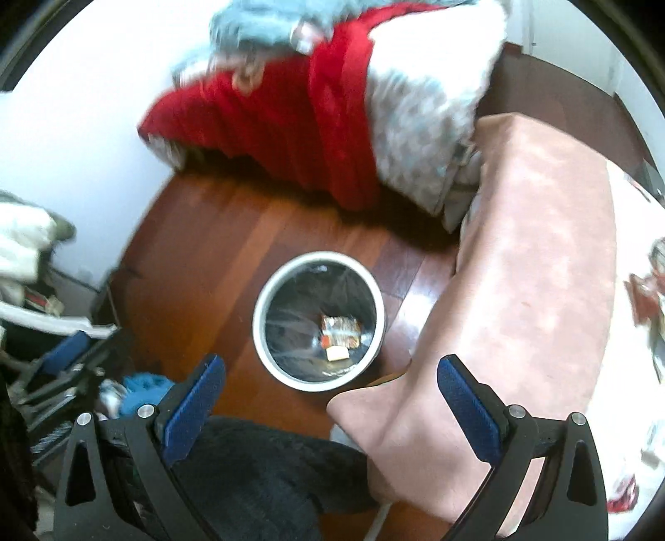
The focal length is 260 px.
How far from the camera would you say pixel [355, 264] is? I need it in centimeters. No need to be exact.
44 centimeters from the camera.
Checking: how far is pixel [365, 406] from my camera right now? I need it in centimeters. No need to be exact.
I'd estimate 28 centimeters.
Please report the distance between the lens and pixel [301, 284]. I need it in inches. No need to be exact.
21 inches, roughly.
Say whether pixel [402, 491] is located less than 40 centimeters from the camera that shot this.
yes
